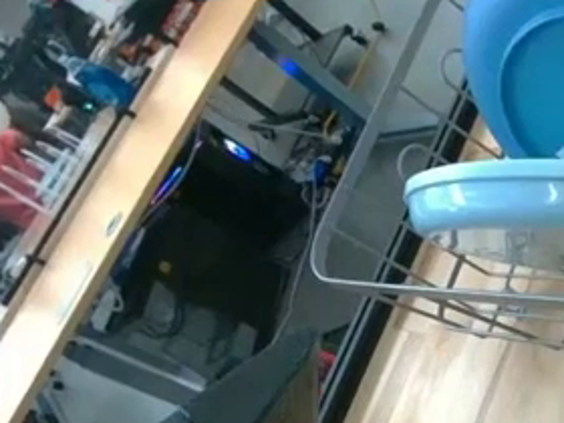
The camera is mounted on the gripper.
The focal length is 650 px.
How much distance separates the camera from the spot at pixel <53, 111>? -> around 309 centimetres
closest to cam between the spot at pixel <514, 79> and the spot at pixel <208, 339>? -> the spot at pixel <514, 79>
Is the spot at pixel <377, 69> more than 200 centimetres from where the picture was taken? Yes or no? -> yes
From the camera, how far is the spot at pixel <244, 272>? -> around 250 centimetres
Give the depth of the spot at pixel <266, 272> relative to the camera. -> around 256 centimetres
How far into the scene is the spot at pixel <502, 73>, counting from the camera? -> around 27 centimetres
